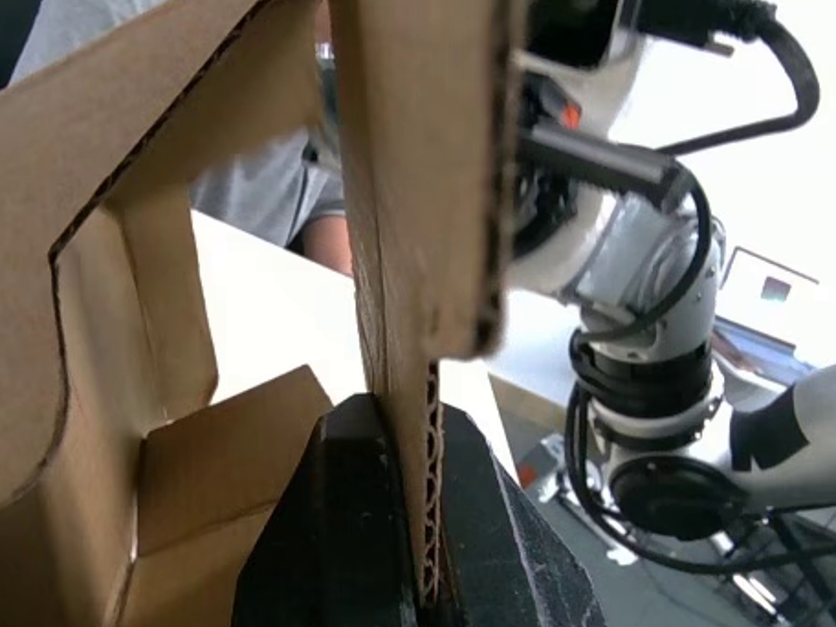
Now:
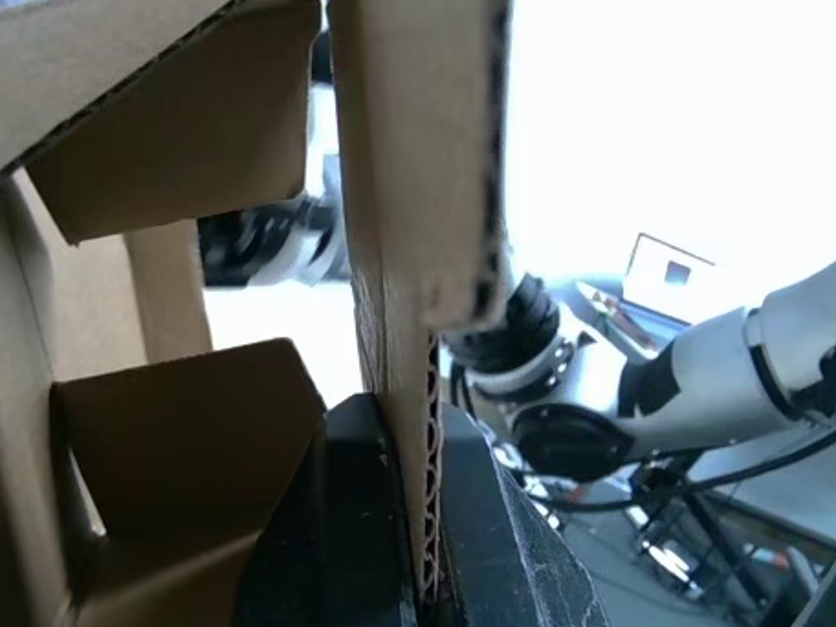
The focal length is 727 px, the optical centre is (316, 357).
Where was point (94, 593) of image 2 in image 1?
hidden
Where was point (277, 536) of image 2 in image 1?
on the gripper
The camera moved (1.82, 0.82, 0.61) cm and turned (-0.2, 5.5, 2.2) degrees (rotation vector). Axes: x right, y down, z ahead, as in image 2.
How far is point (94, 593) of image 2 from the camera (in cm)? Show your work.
In image 1: hidden, so can't triangulate
Depth ≈ 16.1 cm
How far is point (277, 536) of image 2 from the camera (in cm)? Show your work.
In image 1: it moves with the camera, so can't triangulate
Depth ≈ 7.0 cm
